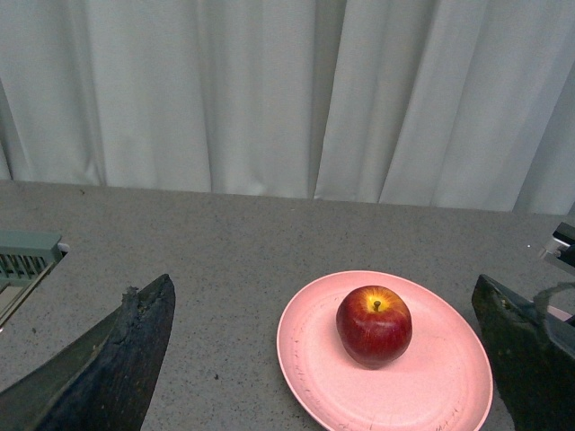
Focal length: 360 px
[request] If the left and right halves of the photo were swapped, would the part of the plate seen at (436, 388) end up in the right half?
[reply] no
[request] Sweeping right in the camera image, does the gripper travel toward or away from the apple seen at (372, 318)?
[reply] toward
